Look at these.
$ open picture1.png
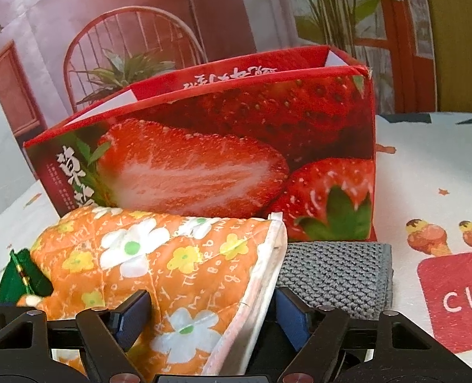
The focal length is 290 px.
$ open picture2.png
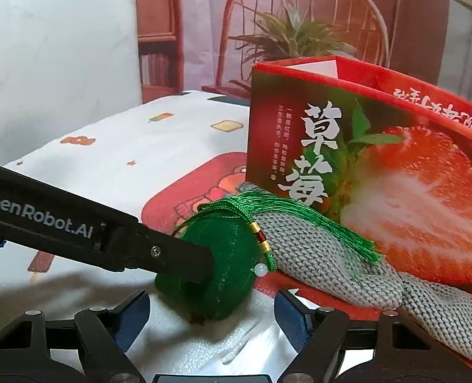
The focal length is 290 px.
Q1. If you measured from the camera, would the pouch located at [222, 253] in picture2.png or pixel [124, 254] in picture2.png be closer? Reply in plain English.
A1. Between the pouch located at [222, 253] in picture2.png and pixel [124, 254] in picture2.png, the lens is nearest to pixel [124, 254] in picture2.png.

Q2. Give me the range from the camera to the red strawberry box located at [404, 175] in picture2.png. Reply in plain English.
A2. The red strawberry box located at [404, 175] in picture2.png appears at a camera distance of 0.171 m.

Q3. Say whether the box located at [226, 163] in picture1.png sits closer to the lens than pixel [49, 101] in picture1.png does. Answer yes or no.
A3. yes

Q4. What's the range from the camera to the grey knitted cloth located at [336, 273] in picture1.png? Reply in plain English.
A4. The camera sees the grey knitted cloth located at [336, 273] in picture1.png at a depth of 0.137 m.

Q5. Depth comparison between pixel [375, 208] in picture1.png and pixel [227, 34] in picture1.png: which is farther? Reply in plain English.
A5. As for pixel [375, 208] in picture1.png and pixel [227, 34] in picture1.png, the farther away is pixel [227, 34] in picture1.png.

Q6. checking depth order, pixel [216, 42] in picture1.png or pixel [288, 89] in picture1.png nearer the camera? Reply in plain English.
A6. Of pixel [216, 42] in picture1.png and pixel [288, 89] in picture1.png, the camera is closer to pixel [288, 89] in picture1.png.

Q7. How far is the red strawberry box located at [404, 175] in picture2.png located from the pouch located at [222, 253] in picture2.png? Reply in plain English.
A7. Straight-line distance, the red strawberry box located at [404, 175] in picture2.png to the pouch located at [222, 253] in picture2.png: 0.128 m.

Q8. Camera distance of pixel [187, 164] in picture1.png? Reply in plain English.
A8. Looking through the camera, pixel [187, 164] in picture1.png is about 0.206 m away.

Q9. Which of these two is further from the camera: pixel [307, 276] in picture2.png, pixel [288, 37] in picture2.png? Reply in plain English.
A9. Of pixel [307, 276] in picture2.png and pixel [288, 37] in picture2.png, the one farther from the camera is pixel [288, 37] in picture2.png.

